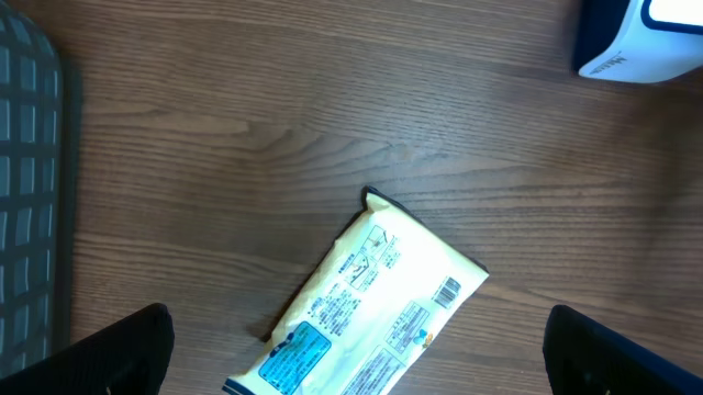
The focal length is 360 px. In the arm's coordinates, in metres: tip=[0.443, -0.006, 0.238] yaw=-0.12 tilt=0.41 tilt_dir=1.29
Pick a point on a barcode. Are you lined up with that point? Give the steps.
Barcode: pixel (445, 296)
Spot straight below the gripper: (333, 220)
Gap right in the picture ≈ 0.096 m
Gap up in the picture ≈ -0.062 m
Picture right, in the arm's axes = (cos(yaw), sin(yaw)) = (cos(-0.12), sin(-0.12)) = (0.993, -0.120)
Picture up, in the arm's axes = (-sin(yaw), cos(yaw)) = (0.120, 0.993)
Move = gap right × picture right + gap up × picture up = 0.096 × (0.993, -0.120) + (-0.062) × (0.120, 0.993) = (0.088, -0.073) m
New position = tip + move = (0.443, -0.006) + (0.088, -0.073) = (0.531, -0.079) m
Distance to move = √(0.088² + (-0.073)²) = 0.114 m
Lined up (within 0.02 m)? 0.114 ≥ 0.02, so no
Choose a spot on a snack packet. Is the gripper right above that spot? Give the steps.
Snack packet: pixel (391, 283)
Spot straight below the gripper: (333, 220)
Gap right in the picture ≈ 0.051 m
Gap up in the picture ≈ -0.053 m
Picture right, in the arm's axes = (cos(yaw), sin(yaw)) = (cos(-0.12), sin(-0.12)) = (0.993, -0.120)
Picture up, in the arm's axes = (-sin(yaw), cos(yaw)) = (0.120, 0.993)
Move = gap right × picture right + gap up × picture up = 0.051 × (0.993, -0.120) + (-0.053) × (0.120, 0.993) = (0.044, -0.059) m
New position = tip + move = (0.443, -0.006) + (0.044, -0.059) = (0.487, -0.065) m
Distance to move = √(0.044² + (-0.059)²) = 0.074 m
Lined up (within 0.02 m)? 0.074 ≥ 0.02, so no
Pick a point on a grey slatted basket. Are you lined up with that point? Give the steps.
Grey slatted basket: pixel (37, 191)
Spot straight below the gripper: (333, 220)
Gap right in the picture ≈ -0.220 m
Gap up in the picture ≈ 0.028 m
Picture right, in the arm's axes = (cos(yaw), sin(yaw)) = (cos(-0.12), sin(-0.12)) = (0.993, -0.120)
Picture up, in the arm's axes = (-sin(yaw), cos(yaw)) = (0.120, 0.993)
Move = gap right × picture right + gap up × picture up = -0.220 × (0.993, -0.120) + 0.028 × (0.120, 0.993) = (-0.215, 0.054) m
New position = tip + move = (0.443, -0.006) + (-0.215, 0.054) = (0.228, 0.048) m
Distance to move = √((-0.215)² + 0.054²) = 0.222 m
Lined up (within 0.02 m)? 0.222 ≥ 0.02, so no
